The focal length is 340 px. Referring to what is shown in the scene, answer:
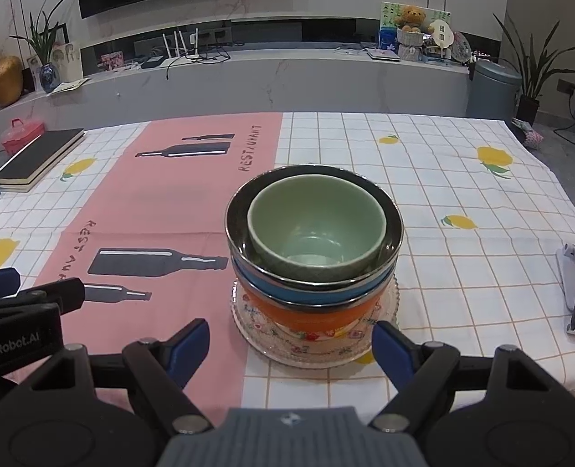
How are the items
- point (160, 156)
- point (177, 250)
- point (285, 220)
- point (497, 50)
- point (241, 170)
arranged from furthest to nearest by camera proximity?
point (497, 50), point (160, 156), point (241, 170), point (177, 250), point (285, 220)

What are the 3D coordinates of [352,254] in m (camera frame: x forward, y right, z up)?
(0.256, 0.049, -0.016)

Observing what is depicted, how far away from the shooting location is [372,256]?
0.213 meters

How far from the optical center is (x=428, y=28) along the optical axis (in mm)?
1415

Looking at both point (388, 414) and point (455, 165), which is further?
point (455, 165)

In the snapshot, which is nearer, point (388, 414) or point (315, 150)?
point (388, 414)

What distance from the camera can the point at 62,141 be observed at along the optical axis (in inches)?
24.35

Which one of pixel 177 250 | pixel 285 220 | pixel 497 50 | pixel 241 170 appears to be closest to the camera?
pixel 285 220

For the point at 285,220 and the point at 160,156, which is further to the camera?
the point at 160,156

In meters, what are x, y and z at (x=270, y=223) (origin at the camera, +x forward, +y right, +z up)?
(0.256, -0.012, 0.008)

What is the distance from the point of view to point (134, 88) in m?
1.555

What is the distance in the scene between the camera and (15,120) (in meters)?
1.540

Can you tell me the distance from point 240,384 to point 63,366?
211 mm

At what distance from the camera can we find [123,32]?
61.63 inches

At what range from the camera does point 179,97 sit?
159.3 cm

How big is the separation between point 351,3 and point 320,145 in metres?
1.388

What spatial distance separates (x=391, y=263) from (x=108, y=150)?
59.7cm

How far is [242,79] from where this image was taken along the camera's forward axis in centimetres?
153.1

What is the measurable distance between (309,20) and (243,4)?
0.357m

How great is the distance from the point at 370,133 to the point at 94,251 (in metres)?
0.492

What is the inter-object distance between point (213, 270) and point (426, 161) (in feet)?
1.251

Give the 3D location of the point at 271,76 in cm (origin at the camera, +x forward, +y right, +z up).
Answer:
(151.8, -7.8, 75.2)

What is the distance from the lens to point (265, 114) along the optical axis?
669 millimetres
